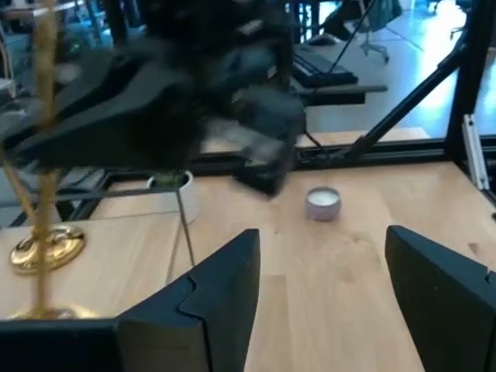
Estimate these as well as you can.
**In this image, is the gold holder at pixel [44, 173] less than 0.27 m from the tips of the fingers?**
yes

